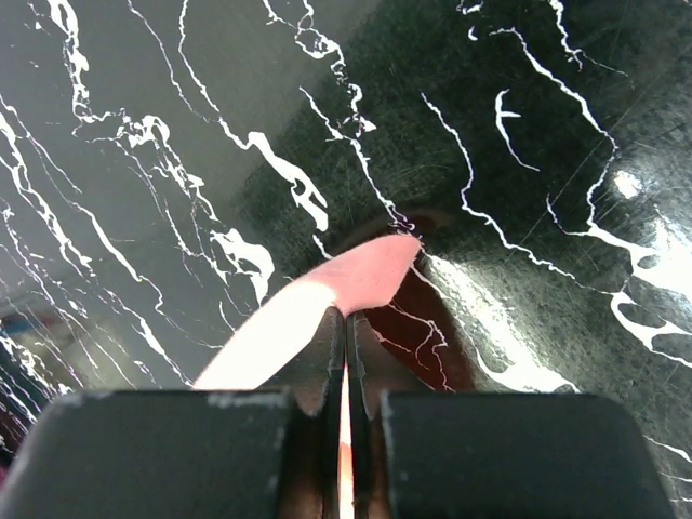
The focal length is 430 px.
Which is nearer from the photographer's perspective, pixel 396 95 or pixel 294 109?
pixel 396 95

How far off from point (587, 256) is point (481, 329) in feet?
0.159

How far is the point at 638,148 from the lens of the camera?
121mm

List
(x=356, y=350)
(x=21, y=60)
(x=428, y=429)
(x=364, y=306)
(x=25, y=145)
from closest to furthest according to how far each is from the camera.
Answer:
(x=428, y=429)
(x=356, y=350)
(x=364, y=306)
(x=21, y=60)
(x=25, y=145)

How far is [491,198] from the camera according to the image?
0.146 metres

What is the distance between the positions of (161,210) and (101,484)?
8.67 inches

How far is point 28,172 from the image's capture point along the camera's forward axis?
0.896ft

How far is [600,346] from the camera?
0.150m

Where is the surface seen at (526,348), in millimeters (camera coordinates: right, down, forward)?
(68, 33, 164)

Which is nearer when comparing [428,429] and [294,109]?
[428,429]

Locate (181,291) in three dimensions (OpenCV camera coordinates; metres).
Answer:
(-0.100, 0.016, 0.250)

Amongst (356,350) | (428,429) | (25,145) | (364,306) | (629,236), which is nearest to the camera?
(428,429)

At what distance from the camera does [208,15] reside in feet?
0.549

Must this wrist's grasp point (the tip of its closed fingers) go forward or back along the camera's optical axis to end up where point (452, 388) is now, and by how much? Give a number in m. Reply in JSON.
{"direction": "forward", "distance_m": 0.039}

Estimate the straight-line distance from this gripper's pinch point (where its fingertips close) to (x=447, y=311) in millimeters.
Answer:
48

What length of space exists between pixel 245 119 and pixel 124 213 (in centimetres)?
11.3

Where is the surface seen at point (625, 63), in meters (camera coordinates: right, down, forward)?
(0.076, -0.055, 0.115)

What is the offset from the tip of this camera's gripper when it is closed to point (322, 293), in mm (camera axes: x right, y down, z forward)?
(-9, -8, 12)

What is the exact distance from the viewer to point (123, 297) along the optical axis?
28.3 centimetres

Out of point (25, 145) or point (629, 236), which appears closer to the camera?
point (629, 236)

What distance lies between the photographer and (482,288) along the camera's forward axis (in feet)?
0.530

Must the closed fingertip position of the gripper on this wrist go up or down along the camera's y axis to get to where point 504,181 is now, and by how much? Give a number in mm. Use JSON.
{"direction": "up", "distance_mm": 47}

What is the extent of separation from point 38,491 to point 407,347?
0.553 feet

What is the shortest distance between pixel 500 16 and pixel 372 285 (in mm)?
97

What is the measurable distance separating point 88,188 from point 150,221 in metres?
0.052

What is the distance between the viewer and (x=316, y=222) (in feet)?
0.605

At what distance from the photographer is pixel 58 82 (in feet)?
0.735
